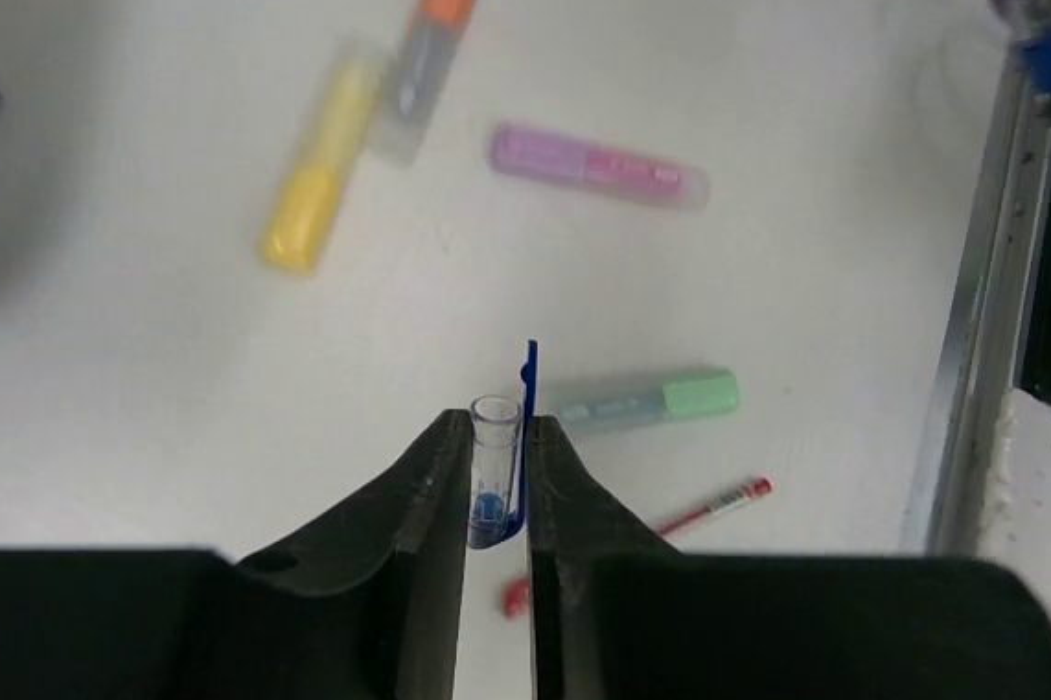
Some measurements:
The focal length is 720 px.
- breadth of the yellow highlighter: 2.2 cm.
